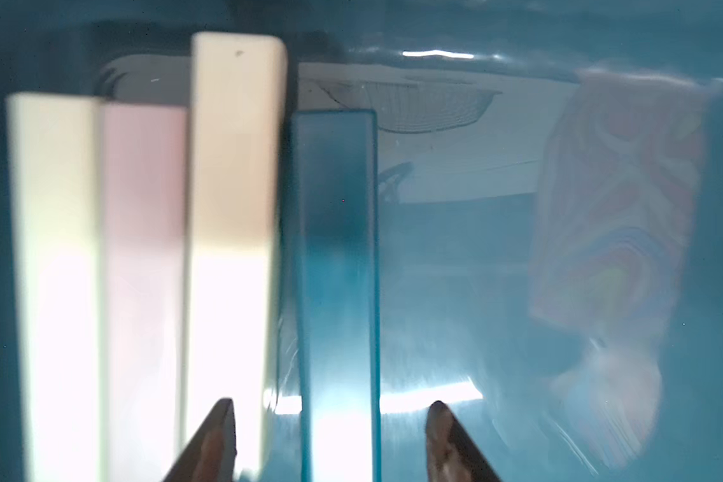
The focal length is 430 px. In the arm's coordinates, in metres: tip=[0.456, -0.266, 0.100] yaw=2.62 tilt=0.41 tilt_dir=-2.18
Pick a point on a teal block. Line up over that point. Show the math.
Teal block: at (338, 309)
Going straight down, the gripper lands at: (318, 339)
Error right in the image ≈ 0.007 m
Error up in the image ≈ 0.010 m
Image right, in the arm's axes = (cos(yaw), sin(yaw)) = (cos(2.62), sin(2.62)) = (-0.867, 0.498)
Image up, in the arm's axes = (-sin(yaw), cos(yaw)) = (-0.498, -0.867)
Move = error right × image right + error up × image up = 0.007 × (-0.867, 0.498) + 0.010 × (-0.498, -0.867) = (-0.011, -0.005) m
New position = tip + move = (0.456, -0.266) + (-0.011, -0.005) = (0.445, -0.271) m
Length of the move = √((-0.011)² + (-0.005)²) = 0.012 m
Already lined up (within 0.02 m)? 0.012 < 0.02, so yes
